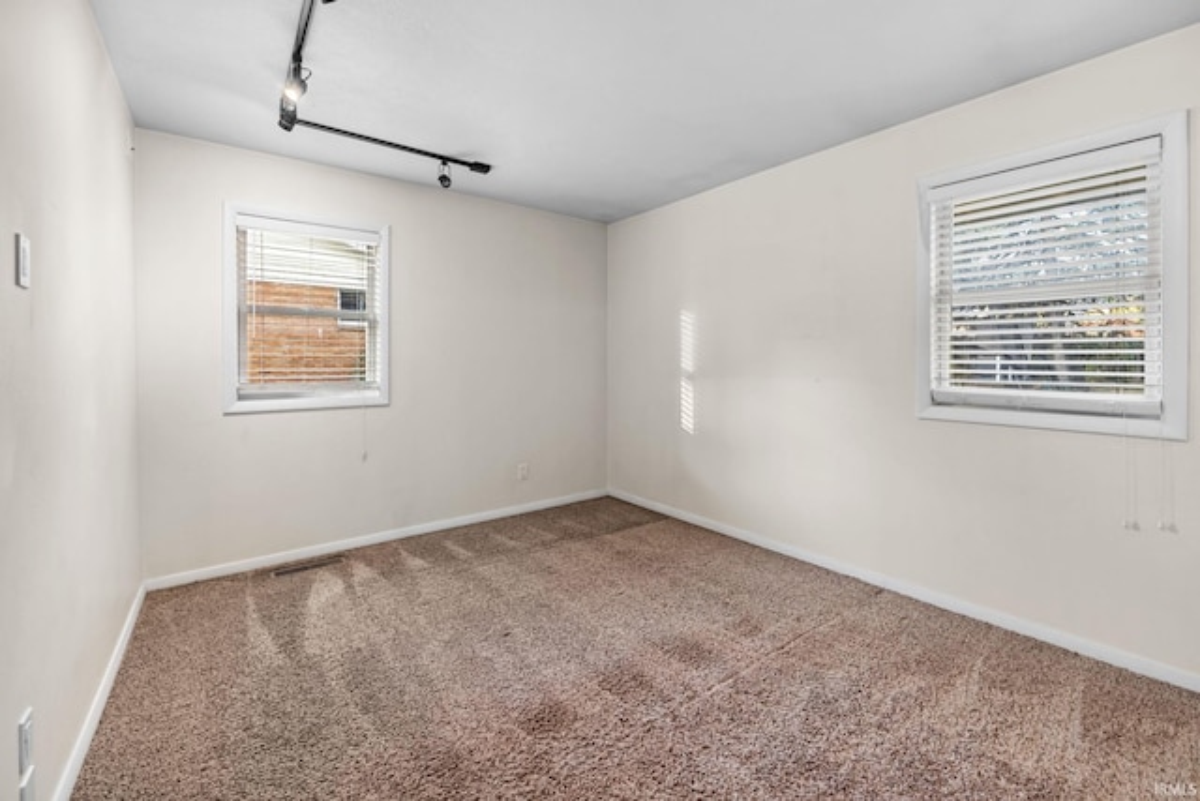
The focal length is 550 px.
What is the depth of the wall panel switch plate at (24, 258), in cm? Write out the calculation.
Edges: (23, 233), (23, 289)
Real size ≈ 13.7 cm
Size in the image = 289 − 233 = 56 px
Distance from the camera = focal length × real size ÷ size in the image = 550 × 13.7 ÷ 56 = 134.6 cm
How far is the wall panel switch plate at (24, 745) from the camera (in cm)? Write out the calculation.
Edges: (25, 709), (24, 773)
Real size ≈ 15.1 cm
Size in the image = √((25 − 24)² + (773 − 709)²) = 64 px
Distance from the camera = focal length × real size ÷ size in the image = 550 × 15.1 ÷ 64 = 129.8 cm
